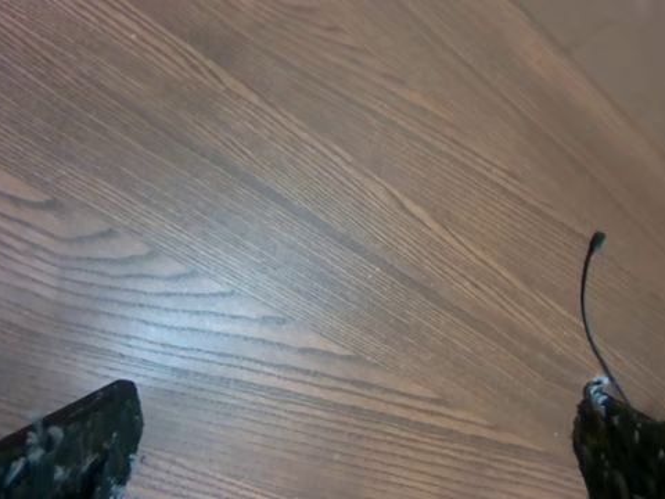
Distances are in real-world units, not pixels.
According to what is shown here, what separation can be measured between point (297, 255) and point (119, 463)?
293 millimetres

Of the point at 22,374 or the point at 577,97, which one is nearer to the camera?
the point at 22,374

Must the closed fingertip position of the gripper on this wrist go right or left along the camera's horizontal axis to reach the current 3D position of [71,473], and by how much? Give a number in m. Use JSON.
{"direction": "left", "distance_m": 0.050}

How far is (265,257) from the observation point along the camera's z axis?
0.369m

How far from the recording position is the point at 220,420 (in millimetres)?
330

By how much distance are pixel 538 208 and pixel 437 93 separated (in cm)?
19.1

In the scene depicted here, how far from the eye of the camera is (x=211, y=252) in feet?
1.148

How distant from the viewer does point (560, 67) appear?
0.624 metres

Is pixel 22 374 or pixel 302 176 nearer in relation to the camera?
pixel 22 374

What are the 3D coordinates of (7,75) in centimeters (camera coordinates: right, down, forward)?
(-21.4, -11.5, 31.2)

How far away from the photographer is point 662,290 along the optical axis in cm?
64.3

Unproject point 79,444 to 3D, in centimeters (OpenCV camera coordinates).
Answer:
(-4.3, 3.3, 7.9)

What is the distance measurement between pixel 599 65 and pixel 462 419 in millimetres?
555

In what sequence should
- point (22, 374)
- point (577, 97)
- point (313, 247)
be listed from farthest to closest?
point (577, 97) → point (313, 247) → point (22, 374)

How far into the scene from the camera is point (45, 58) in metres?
0.324

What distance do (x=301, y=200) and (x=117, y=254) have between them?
0.149m

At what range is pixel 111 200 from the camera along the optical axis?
0.326m

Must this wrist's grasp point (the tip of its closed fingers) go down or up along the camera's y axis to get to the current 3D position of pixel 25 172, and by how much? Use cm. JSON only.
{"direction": "up", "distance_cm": 8.4}

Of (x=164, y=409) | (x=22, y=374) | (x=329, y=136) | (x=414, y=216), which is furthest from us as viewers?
(x=414, y=216)

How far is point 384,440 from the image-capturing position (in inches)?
15.19

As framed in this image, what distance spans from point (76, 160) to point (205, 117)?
0.099 meters

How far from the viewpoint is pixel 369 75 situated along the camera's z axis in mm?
456

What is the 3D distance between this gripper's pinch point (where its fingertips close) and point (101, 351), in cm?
26.5

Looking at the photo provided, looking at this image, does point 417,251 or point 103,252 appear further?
point 417,251

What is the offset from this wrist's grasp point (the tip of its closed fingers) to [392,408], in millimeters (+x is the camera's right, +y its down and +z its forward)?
(48, 107, 300)

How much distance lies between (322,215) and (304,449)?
19.3 cm

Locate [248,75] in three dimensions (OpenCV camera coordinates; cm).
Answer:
(-7.1, -15.0, 39.3)
